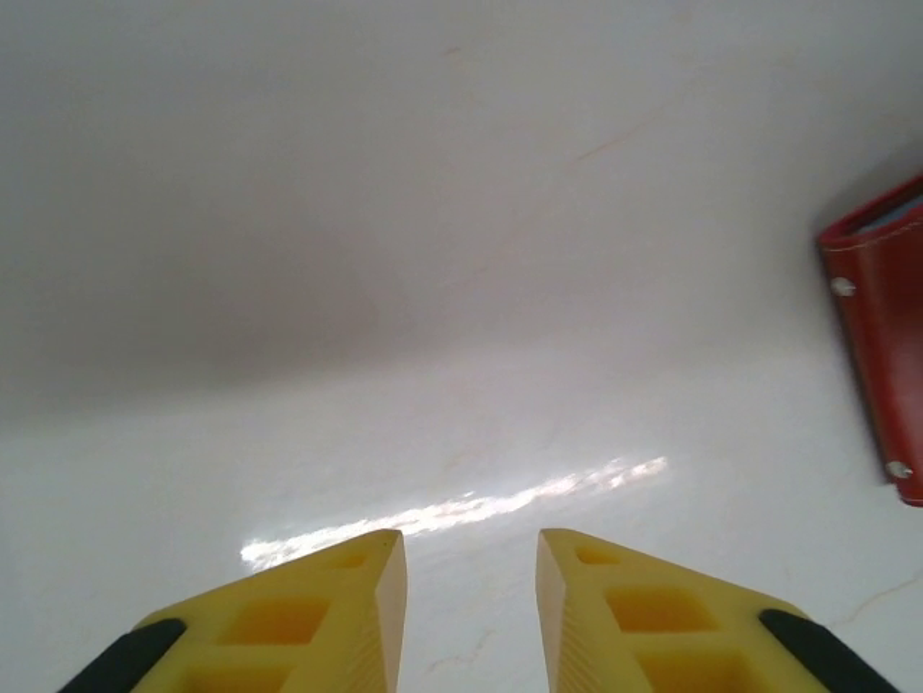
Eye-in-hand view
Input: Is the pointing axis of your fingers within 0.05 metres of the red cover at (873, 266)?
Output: No.
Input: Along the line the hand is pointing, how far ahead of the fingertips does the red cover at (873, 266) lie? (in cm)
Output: 9.5
